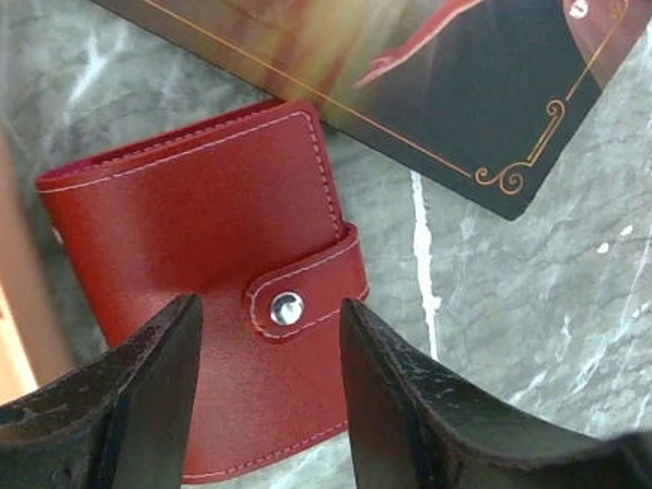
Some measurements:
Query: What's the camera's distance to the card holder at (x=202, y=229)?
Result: Maybe 153 millimeters.
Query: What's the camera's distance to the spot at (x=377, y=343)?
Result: Maybe 106 millimeters.
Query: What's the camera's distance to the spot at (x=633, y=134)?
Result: Maybe 209 millimeters.
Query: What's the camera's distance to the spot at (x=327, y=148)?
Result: Maybe 179 millimeters.
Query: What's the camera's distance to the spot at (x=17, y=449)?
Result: Maybe 42 millimeters.
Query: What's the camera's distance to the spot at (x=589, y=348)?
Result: Maybe 239 millimeters.
